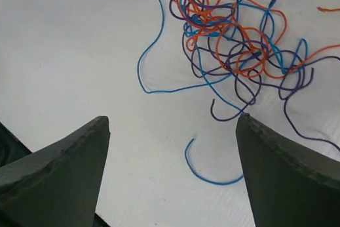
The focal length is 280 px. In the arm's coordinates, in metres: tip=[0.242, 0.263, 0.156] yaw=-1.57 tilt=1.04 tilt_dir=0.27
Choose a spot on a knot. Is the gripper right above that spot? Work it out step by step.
Knot: pixel (231, 38)
Spot straight below the gripper: (231, 113)
Offset right in the picture: about 0.003 m
Offset up in the picture: about 0.075 m
Picture right, in the arm's axes = (cos(yaw), sin(yaw)) = (cos(-1.57), sin(-1.57)) = (0.001, -1.000)
Picture up, in the arm's axes = (-sin(yaw), cos(yaw)) = (1.000, 0.001)
Move = offset right * picture right + offset up * picture up = 0.003 * (0.001, -1.000) + 0.075 * (1.000, 0.001) = (0.075, -0.003) m
Target = tip + move = (0.242, 0.263) + (0.075, -0.003) = (0.317, 0.260) m
Length of the move = sqrt(0.075^2 + (-0.003)^2) = 0.075 m
Lined up (within 0.02 m)? 0.075 >= 0.02, so no
